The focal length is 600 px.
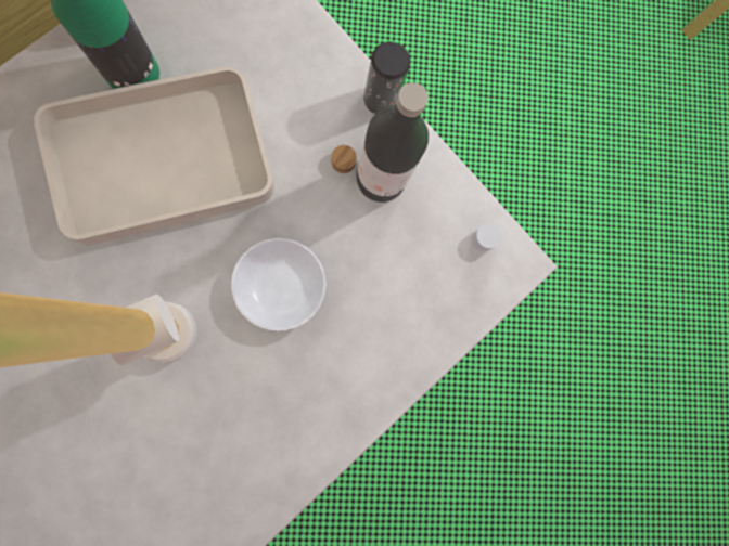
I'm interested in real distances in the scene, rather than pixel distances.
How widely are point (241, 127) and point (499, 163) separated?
1079mm

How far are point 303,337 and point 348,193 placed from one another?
0.224 m

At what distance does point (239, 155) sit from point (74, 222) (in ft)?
0.810

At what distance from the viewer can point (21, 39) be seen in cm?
109.0

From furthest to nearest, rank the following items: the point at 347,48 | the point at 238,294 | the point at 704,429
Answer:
the point at 704,429 → the point at 347,48 → the point at 238,294

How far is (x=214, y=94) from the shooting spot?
90.2 centimetres

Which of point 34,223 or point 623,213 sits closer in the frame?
point 34,223

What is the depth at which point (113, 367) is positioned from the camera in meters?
0.847

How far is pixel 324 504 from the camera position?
1.639m

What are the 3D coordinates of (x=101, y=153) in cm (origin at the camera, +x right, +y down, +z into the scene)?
(-37.5, -17.1, 87.8)

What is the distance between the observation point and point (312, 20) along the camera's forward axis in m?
0.932

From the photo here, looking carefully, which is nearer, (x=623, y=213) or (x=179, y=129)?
(x=179, y=129)

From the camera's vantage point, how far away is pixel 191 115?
89.6cm

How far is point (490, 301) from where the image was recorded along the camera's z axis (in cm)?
90.1

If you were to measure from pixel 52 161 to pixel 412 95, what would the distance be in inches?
20.93

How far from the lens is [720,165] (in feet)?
6.091

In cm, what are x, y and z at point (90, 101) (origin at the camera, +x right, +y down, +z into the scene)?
(-37.8, -23.8, 85.2)
